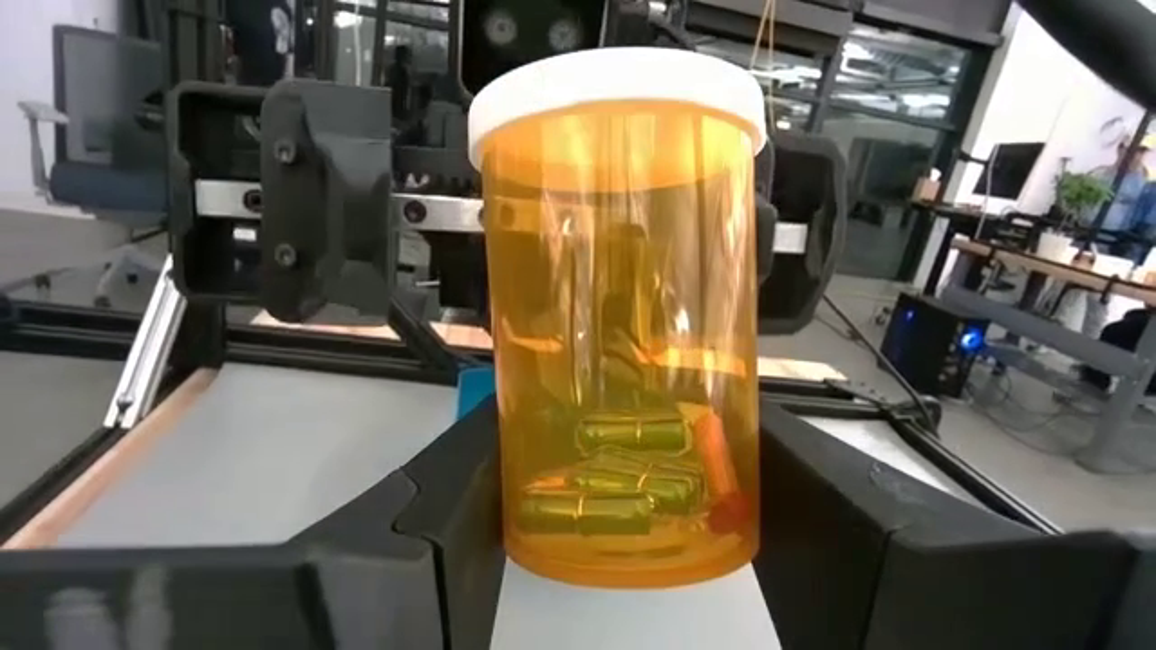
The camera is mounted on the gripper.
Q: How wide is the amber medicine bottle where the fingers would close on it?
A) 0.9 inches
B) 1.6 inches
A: B)
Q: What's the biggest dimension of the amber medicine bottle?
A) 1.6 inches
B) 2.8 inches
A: B)
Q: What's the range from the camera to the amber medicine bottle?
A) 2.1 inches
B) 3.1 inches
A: B)
